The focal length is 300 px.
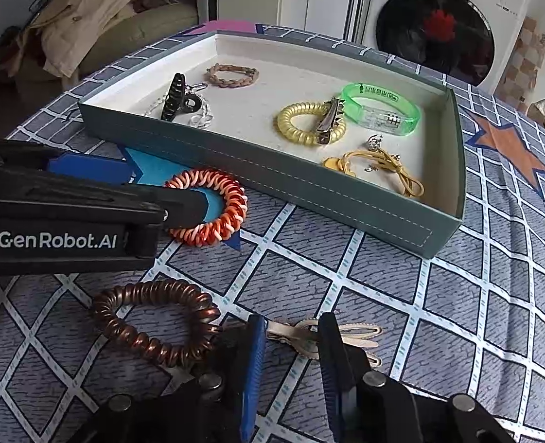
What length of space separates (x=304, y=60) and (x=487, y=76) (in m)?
1.094

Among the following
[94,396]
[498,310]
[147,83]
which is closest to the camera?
[94,396]

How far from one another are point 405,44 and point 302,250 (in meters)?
1.214

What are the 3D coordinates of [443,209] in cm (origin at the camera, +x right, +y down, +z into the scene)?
(10.2, -0.9, 15.8)

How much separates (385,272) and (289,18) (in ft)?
3.770

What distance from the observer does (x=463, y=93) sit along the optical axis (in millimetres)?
341

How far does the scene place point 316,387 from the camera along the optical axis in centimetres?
11.2

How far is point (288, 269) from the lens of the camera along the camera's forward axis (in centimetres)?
14.8

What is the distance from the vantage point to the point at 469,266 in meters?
0.152

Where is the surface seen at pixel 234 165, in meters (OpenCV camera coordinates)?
(-0.022, -0.033, 0.173)

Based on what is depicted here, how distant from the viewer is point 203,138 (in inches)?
6.52

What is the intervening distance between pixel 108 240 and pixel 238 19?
1.159 m

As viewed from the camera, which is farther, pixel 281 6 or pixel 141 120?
pixel 281 6

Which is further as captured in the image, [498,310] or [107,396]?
[498,310]

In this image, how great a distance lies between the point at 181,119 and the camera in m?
0.229

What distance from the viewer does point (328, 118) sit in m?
0.209

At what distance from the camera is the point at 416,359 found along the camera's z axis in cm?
11.9

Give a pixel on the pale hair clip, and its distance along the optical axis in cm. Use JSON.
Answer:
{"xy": [282, 330], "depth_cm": 12.3}
